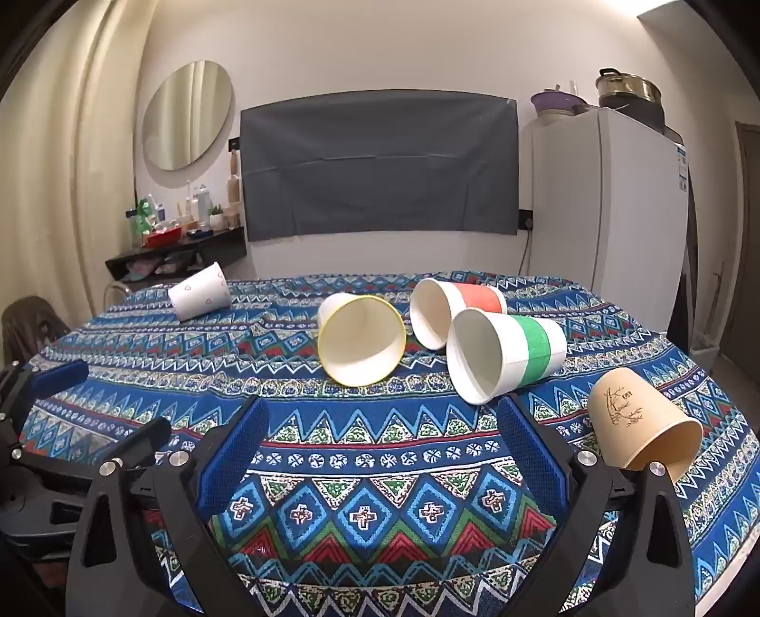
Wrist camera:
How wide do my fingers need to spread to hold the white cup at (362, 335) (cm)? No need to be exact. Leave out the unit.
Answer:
7
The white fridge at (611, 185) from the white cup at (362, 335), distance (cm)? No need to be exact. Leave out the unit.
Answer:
81
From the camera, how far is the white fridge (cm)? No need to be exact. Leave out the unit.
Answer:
55
